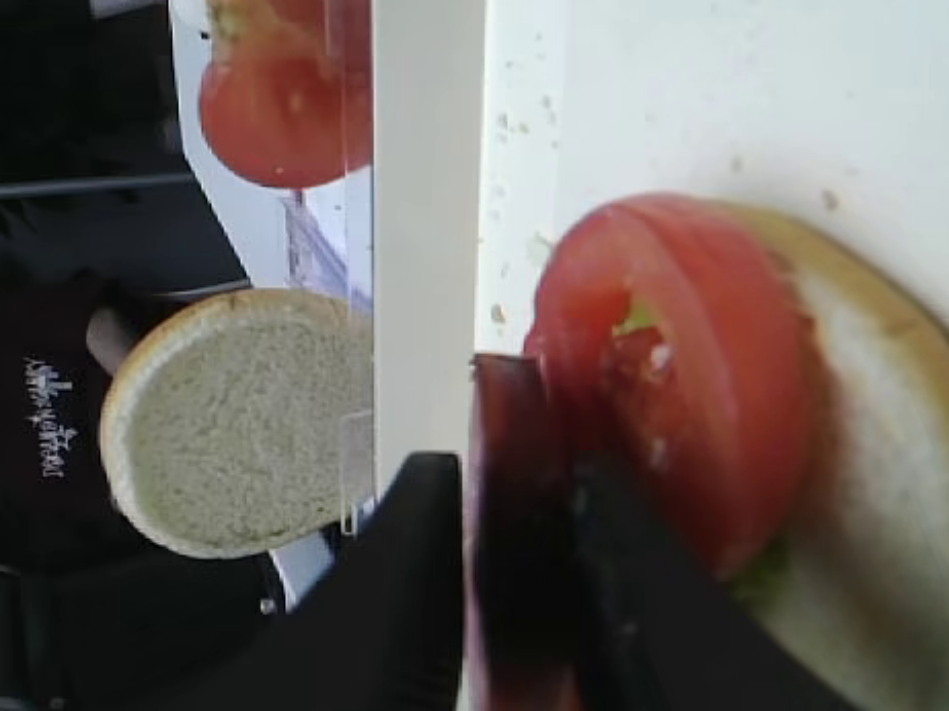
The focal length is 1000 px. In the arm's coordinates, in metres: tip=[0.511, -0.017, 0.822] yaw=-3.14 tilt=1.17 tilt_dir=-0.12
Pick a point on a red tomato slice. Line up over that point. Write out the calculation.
Red tomato slice: pixel (699, 368)
Going straight down, the gripper lands at: (837, 461)
Offset right in the image ≈ 0.004 m
Offset up in the image ≈ 0.019 m
Image right, in the arm's axes = (cos(yaw), sin(yaw)) = (cos(-3.14), sin(-3.14)) = (-1.000, -0.002)
Image up, in the arm's axes = (-sin(yaw), cos(yaw)) = (0.002, -1.000)
Move = offset right × image right + offset up × image up = 0.004 × (-1.000, -0.002) + 0.019 × (0.002, -1.000) = (-0.004, -0.019) m
Target = tip + move = (0.511, -0.017) + (-0.004, -0.019) = (0.507, -0.036) m
Length of the move = √((-0.004)² + (-0.019)²) = 0.019 m
Lined up to begin with (within 0.02 m)? 0.019 < 0.02, so yes
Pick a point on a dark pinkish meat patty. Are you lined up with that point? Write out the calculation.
Dark pinkish meat patty: pixel (518, 615)
Going straight down, the gripper lands at: (837, 461)
Offset right in the image ≈ 0.013 m (measured in the arm's xy plane; from this camera angle, the point appears left of the landing spot)
Offset up in the image ≈ -0.001 m
Image right, in the arm's axes = (cos(yaw), sin(yaw)) = (cos(-3.14), sin(-3.14)) = (-1.000, -0.002)
Image up, in the arm's axes = (-sin(yaw), cos(yaw)) = (0.002, -1.000)
Move = offset right × image right + offset up × image up = 0.013 × (-1.000, -0.002) + (-0.001) × (0.002, -1.000) = (-0.013, 0.001) m
Target = tip + move = (0.511, -0.017) + (-0.013, 0.001) = (0.498, -0.016) m
Length of the move = √((-0.013)² + 0.001²) = 0.013 m
Lined up (within 0.02 m)? 0.013 < 0.02, so yes
